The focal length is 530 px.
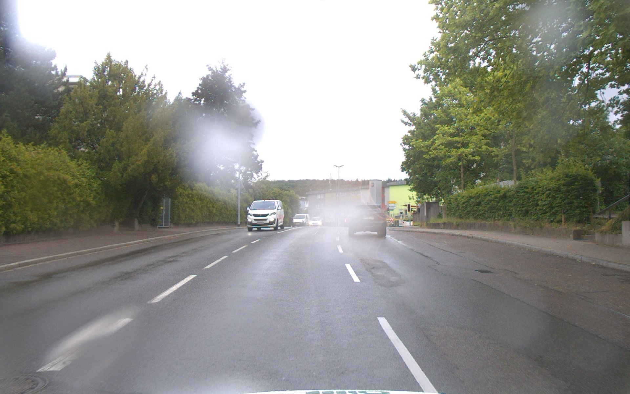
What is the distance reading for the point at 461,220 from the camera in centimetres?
3102

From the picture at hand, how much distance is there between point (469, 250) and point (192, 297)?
1167 centimetres

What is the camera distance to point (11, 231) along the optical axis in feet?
56.7

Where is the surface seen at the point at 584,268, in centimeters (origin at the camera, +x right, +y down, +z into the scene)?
(626, 169, 1253)

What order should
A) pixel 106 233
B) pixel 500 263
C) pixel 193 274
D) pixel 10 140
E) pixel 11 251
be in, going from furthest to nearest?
1. pixel 106 233
2. pixel 10 140
3. pixel 11 251
4. pixel 500 263
5. pixel 193 274

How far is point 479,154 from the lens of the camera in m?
36.3

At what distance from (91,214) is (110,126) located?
463 cm

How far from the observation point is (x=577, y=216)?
66.0ft

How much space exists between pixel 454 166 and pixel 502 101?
21.1m

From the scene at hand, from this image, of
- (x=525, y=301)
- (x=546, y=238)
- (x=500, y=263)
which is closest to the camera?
(x=525, y=301)

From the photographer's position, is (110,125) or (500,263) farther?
(110,125)

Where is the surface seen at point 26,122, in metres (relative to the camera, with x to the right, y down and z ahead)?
(-12.74, -2.94, 22.97)

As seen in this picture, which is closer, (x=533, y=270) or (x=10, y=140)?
(x=533, y=270)

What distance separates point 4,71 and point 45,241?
816cm

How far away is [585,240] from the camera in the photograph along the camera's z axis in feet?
60.6

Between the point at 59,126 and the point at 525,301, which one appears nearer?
the point at 525,301

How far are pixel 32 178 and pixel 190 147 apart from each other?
31.8ft

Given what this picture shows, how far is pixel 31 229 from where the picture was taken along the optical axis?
1833 cm

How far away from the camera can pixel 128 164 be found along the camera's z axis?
78.8 feet

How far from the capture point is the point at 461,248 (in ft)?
60.5

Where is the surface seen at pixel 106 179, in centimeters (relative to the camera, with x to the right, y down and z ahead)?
(-981, -64, 2427)

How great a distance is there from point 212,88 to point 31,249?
37.3 meters

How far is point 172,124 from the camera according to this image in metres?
26.7
